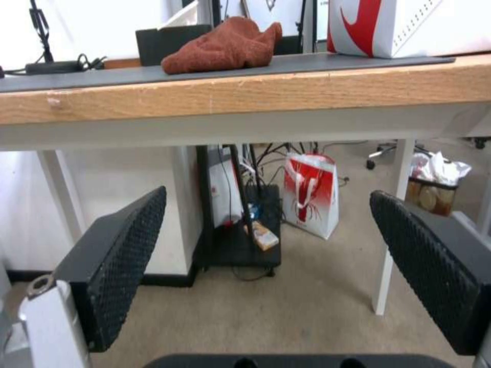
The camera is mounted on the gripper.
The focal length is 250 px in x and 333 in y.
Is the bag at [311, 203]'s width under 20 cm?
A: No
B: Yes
A
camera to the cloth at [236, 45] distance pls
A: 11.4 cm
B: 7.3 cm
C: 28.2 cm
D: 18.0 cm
C
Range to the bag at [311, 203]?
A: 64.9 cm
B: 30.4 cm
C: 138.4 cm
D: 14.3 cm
C
